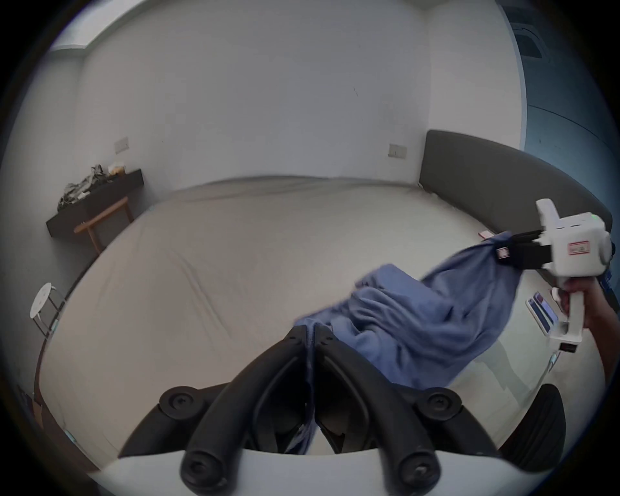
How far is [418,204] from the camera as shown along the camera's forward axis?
91.5cm

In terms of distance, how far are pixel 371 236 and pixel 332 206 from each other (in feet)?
0.86

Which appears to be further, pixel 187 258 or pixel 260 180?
pixel 260 180

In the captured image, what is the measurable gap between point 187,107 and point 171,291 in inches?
48.27

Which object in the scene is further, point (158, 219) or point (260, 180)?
point (260, 180)

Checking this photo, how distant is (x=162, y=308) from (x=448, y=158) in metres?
1.66

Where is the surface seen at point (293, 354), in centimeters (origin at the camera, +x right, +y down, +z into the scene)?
(-0.8, 5.0, 7.7)

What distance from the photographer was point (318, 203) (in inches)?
31.98

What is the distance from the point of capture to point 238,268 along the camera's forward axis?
1.433 feet

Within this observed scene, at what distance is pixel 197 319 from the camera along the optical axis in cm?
30.4

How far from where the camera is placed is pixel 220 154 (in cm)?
103.9

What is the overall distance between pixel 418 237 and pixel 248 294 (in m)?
0.59

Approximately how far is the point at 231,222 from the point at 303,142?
80.4 centimetres

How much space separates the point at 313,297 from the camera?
14.62 inches

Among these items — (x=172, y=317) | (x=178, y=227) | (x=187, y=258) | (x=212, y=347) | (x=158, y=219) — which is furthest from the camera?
(x=158, y=219)

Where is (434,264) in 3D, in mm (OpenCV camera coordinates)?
(369, 48, 466)

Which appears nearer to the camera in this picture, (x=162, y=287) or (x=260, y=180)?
(x=162, y=287)

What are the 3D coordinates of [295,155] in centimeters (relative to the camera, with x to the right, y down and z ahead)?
(-10.1, -63.1, 114.3)

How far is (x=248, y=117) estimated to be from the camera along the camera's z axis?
0.94 m

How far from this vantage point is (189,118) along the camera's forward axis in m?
0.84

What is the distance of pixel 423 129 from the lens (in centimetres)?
110.7

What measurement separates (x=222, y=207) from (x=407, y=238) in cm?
78.5

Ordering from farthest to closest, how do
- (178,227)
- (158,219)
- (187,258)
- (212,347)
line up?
(158,219), (178,227), (187,258), (212,347)
